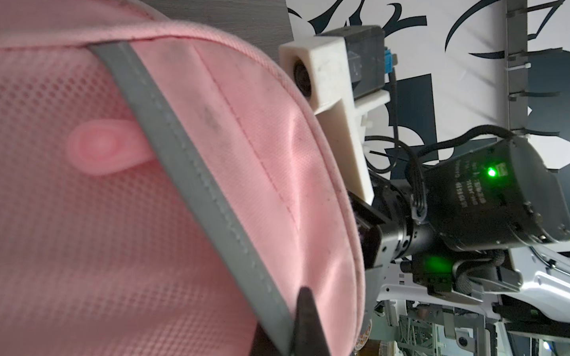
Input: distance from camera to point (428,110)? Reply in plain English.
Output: About 63.7cm from the camera.
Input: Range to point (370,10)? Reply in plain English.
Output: Maybe 59.5cm.
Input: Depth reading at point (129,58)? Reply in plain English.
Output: I'd estimate 6.4cm.
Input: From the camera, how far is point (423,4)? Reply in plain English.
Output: Its depth is about 55.1cm.
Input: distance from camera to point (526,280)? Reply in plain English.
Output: Its depth is about 25.4cm.
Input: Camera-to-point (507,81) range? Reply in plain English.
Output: It's roughly 53.9cm from the lens.
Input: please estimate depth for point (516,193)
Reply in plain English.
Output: Around 13.2cm.
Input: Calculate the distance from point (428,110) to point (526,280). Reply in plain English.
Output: Looks like 47.2cm.
